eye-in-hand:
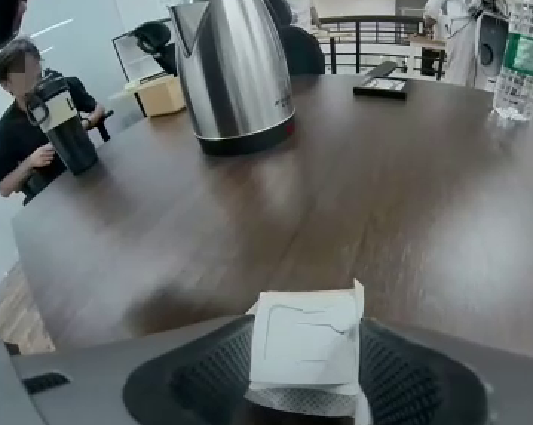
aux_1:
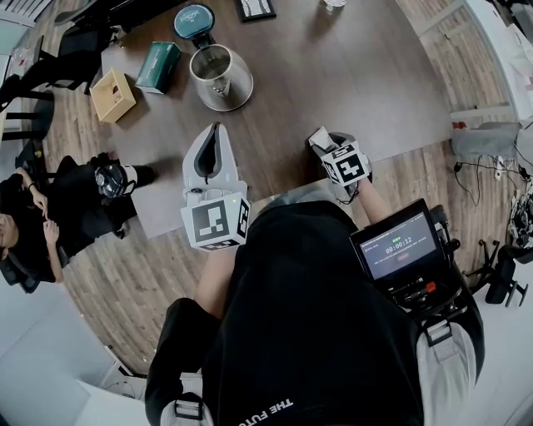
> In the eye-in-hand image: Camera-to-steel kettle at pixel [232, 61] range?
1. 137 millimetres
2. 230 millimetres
2. 230 millimetres
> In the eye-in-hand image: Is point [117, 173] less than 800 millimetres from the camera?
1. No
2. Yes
2. Yes
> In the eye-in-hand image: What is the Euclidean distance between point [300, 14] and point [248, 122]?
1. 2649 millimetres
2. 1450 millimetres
1. 2649 millimetres
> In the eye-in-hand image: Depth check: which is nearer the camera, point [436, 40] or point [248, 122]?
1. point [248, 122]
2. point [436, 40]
1. point [248, 122]
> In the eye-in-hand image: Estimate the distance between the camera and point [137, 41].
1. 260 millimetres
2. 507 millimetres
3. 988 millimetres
3. 988 millimetres
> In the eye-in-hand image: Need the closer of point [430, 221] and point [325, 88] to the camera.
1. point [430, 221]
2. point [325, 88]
1. point [430, 221]
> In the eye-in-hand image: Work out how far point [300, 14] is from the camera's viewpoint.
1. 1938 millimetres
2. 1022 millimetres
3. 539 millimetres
1. 1938 millimetres
